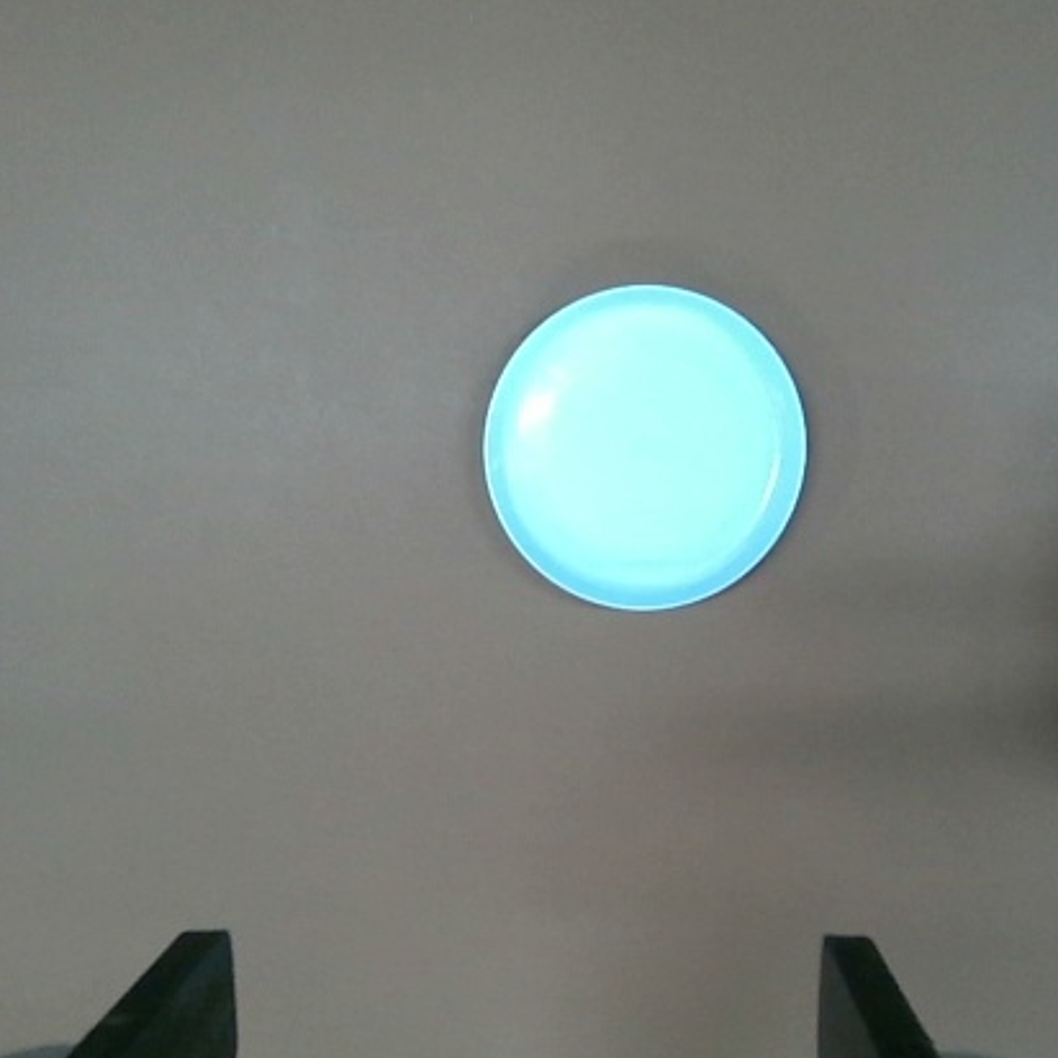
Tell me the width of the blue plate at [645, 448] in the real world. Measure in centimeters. It's about 18.7 cm across.
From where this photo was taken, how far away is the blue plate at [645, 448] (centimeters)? The depth is 58.3 cm.
